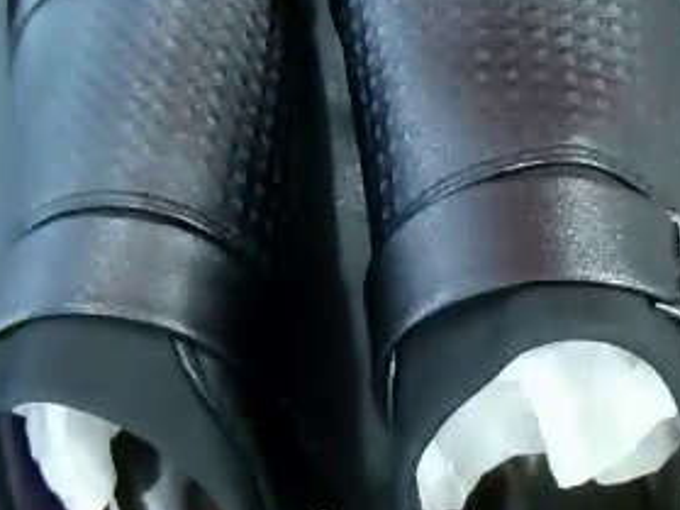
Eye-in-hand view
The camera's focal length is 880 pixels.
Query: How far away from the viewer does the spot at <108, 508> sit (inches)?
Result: About 8.8 inches.
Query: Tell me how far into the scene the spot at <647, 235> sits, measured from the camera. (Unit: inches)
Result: About 5.9 inches.
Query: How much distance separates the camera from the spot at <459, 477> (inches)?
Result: About 6.6 inches.
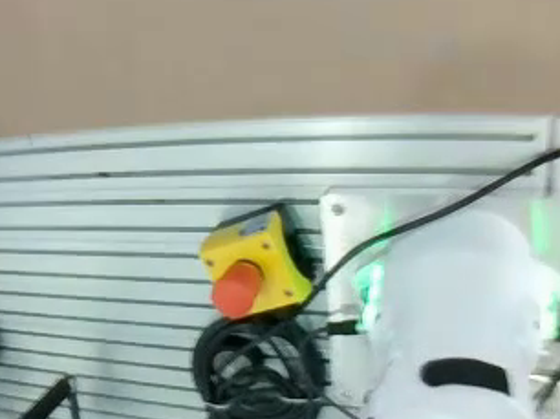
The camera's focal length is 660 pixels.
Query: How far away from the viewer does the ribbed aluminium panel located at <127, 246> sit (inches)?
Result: About 25.9 inches.
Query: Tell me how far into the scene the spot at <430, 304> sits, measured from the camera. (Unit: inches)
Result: About 18.1 inches.
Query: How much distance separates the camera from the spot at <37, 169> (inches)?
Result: About 25.2 inches.
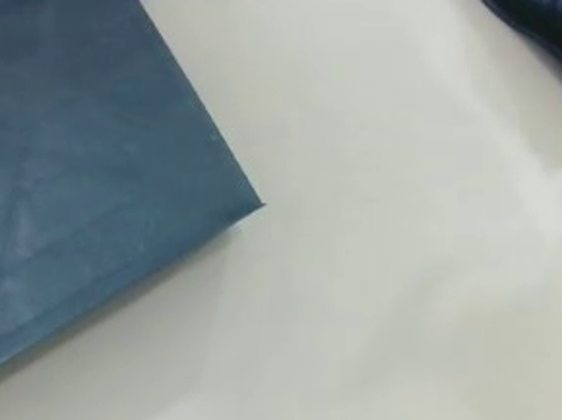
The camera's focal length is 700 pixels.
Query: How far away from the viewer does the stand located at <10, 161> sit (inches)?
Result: About 14.7 inches.
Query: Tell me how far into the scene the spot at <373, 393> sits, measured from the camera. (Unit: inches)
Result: About 18.0 inches.
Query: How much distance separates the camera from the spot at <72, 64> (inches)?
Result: About 15.6 inches.
